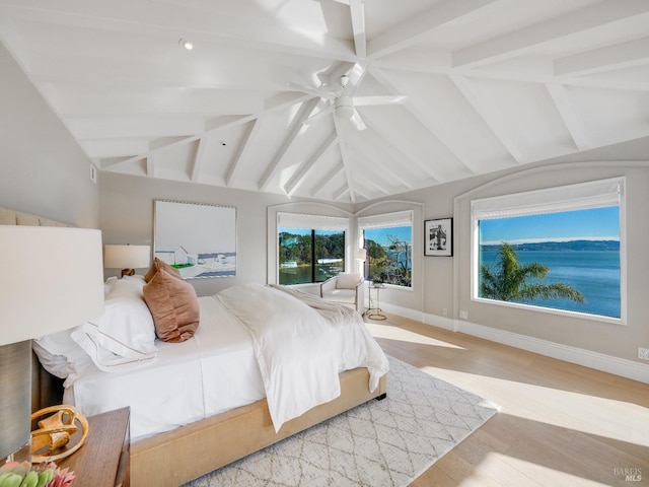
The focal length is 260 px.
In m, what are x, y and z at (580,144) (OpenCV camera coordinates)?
(2.86, -1.11, 2.90)

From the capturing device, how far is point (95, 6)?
146 cm

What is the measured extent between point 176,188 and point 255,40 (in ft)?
10.3

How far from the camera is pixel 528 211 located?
3426 millimetres

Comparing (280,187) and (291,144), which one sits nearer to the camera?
(291,144)

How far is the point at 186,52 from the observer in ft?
6.73

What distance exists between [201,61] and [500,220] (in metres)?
4.20

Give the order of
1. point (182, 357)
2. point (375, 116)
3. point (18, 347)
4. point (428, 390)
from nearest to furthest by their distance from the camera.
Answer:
point (18, 347) → point (182, 357) → point (428, 390) → point (375, 116)

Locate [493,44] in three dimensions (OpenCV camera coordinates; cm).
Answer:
(129, -152, 198)

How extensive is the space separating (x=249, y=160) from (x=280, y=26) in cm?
251

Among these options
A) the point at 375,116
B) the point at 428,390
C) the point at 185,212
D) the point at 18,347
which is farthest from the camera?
the point at 185,212

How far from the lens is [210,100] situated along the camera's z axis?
8.55ft

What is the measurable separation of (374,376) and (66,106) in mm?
3422

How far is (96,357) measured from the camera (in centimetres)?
134

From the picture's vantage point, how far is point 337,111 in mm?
2512

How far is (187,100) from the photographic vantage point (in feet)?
8.41

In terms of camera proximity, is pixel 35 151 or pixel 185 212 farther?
pixel 185 212

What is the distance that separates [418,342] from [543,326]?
1.54 meters

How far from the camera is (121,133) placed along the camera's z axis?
276cm

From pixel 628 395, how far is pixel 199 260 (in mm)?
5376

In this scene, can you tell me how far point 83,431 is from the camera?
1060 millimetres

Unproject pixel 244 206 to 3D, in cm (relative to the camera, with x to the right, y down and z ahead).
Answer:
(-148, -69, 482)

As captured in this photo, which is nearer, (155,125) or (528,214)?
(155,125)
